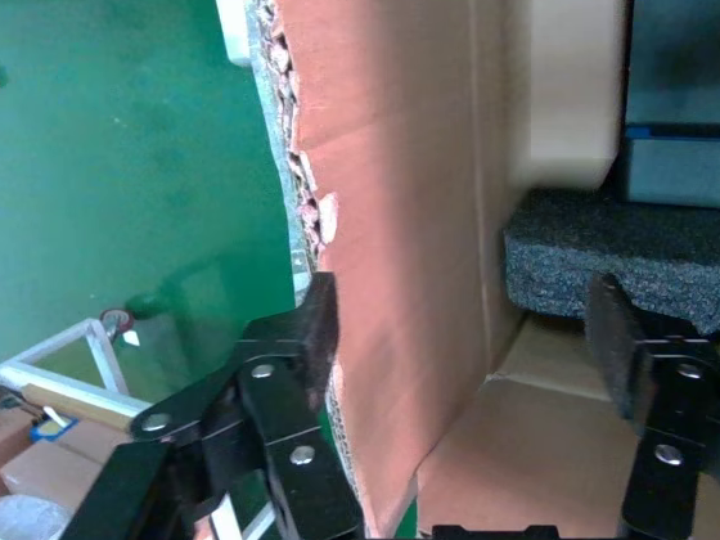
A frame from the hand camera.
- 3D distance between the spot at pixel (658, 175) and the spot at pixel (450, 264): 5.8 inches
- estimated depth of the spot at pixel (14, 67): 59.5 inches
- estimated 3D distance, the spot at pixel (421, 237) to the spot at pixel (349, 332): 2.4 inches
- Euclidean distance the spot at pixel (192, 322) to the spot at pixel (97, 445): 21.6 inches
